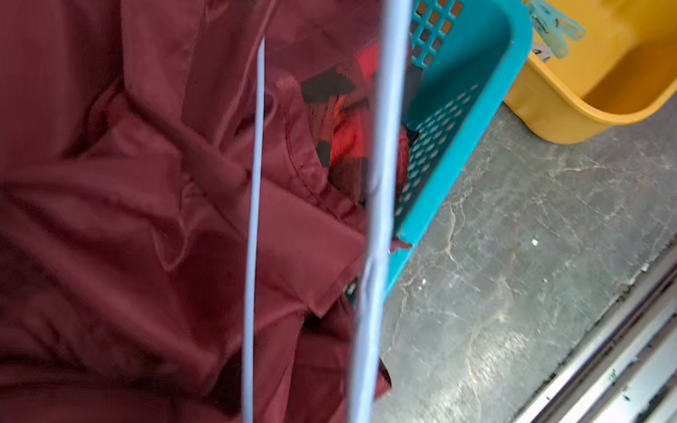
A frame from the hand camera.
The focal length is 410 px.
Between pixel [202, 68] and pixel [645, 391], what's closest to the camera? Format: JSON
Answer:
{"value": "pixel [202, 68]"}
How far is pixel [202, 68] to pixel [280, 297] (centimeters)? Format: JSON
Answer:
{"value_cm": 10}
Looking at this photo, what's the depth of pixel [73, 98] (centimeters)? Format: JSON
Answer:
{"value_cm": 18}
Work out which of pixel [119, 389] and pixel [280, 297] is closer to the camera. Format: JSON
Answer:
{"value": "pixel [119, 389]"}
how far away is pixel [318, 409] from pixel [119, 389]
Use centimeters. Format: JSON
Answer:
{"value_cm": 9}
Tell me the distance between the camera and pixel [16, 33]. Use centimeters. Format: JSON
Answer:
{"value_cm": 17}
